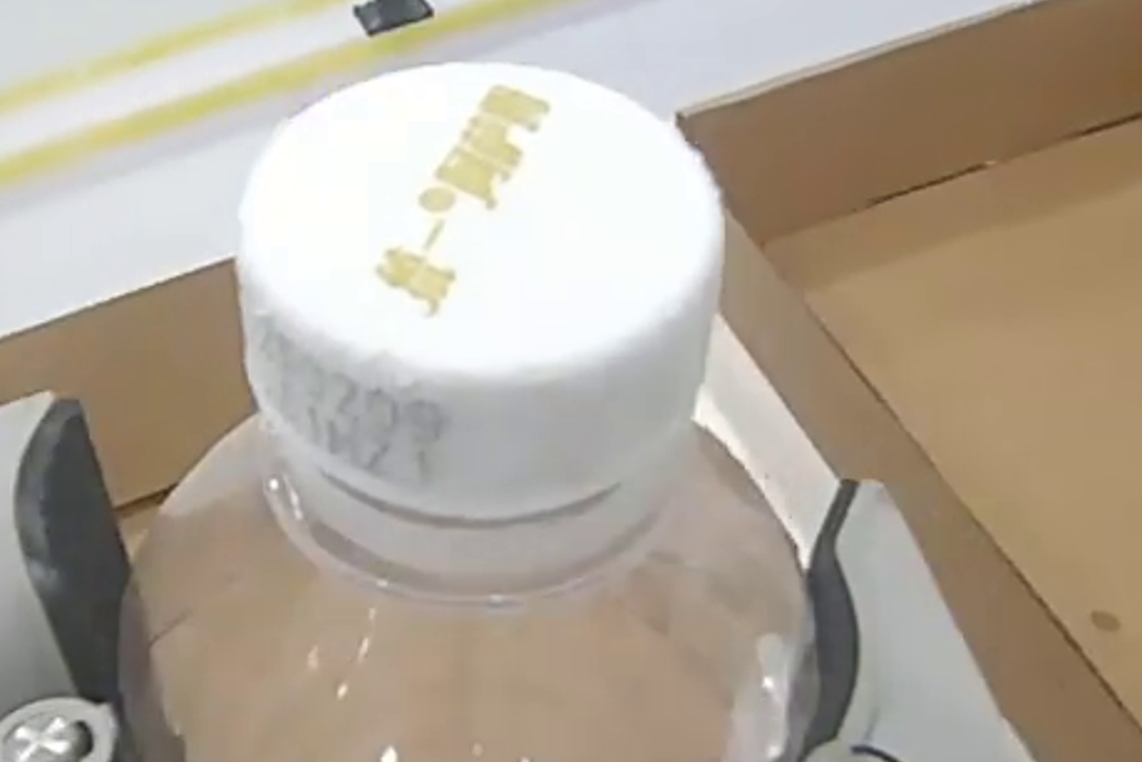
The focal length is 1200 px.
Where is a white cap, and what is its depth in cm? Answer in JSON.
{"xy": [480, 261], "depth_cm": 7.9}
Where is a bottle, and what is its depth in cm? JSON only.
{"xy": [470, 671], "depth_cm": 9.5}
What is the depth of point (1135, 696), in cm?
31.5
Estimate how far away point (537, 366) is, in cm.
7.5
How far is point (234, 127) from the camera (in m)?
2.14
